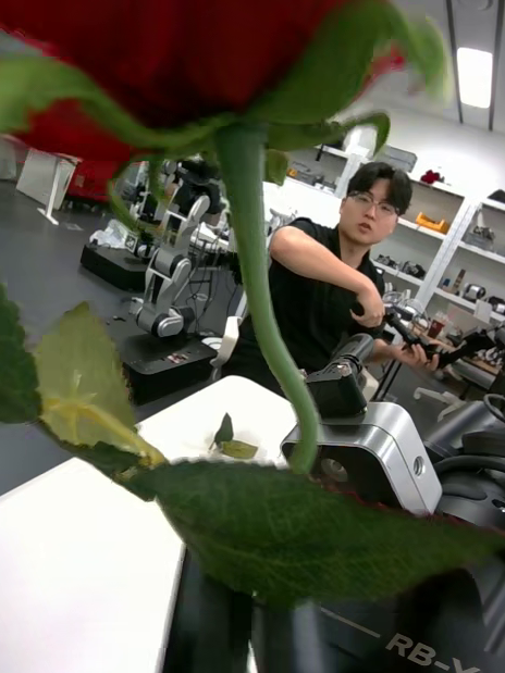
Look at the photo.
How far is the spot at pixel (481, 63) from where the picture was taken? 3.7 metres
The spot at pixel (481, 63) from the spot at pixel (86, 221), distance? 4.8 metres
Calculate the distance from the spot at pixel (442, 204) to the spot at pixel (299, 319). 4.5 metres
Distance, the spot at pixel (186, 192) to the spot at pixel (115, 268)? 1.8 metres
